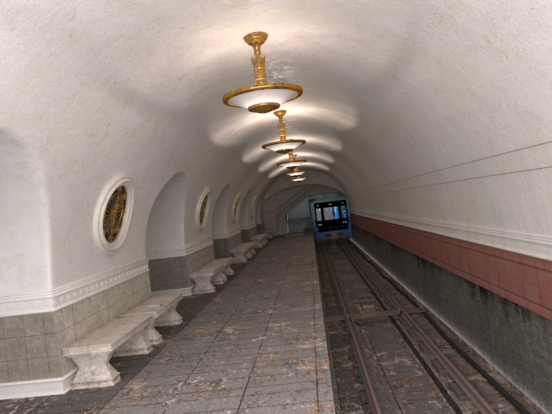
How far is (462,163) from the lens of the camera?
6932 mm

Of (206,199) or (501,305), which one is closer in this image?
(501,305)

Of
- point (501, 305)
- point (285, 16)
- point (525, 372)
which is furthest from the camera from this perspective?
point (501, 305)

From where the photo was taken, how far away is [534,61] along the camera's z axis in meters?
3.88

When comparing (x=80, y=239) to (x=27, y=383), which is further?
(x=80, y=239)

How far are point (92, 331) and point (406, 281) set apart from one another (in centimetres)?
989

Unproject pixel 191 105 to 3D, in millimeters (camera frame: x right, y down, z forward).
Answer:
(-1359, -1628, 7701)

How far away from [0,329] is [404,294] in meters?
10.3

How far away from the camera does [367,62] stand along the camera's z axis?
6425mm

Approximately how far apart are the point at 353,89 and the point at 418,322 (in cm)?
551

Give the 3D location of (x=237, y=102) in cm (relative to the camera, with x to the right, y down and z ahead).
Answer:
(-47, -127, 582)

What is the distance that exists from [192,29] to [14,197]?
107 inches

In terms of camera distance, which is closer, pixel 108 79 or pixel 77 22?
pixel 77 22

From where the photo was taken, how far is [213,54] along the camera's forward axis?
618 cm

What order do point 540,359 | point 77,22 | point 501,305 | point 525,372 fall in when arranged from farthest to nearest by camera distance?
point 501,305 > point 525,372 > point 540,359 > point 77,22

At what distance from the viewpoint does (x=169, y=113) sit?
24.0 ft

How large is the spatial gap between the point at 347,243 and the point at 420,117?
2412 centimetres

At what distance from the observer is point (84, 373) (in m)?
5.74

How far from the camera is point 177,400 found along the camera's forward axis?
4984mm

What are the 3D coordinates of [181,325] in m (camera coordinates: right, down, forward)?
(-1.67, 2.09, 8.46)

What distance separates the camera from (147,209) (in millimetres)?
8867

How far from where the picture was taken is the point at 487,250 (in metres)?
6.89

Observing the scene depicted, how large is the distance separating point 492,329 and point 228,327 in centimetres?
415
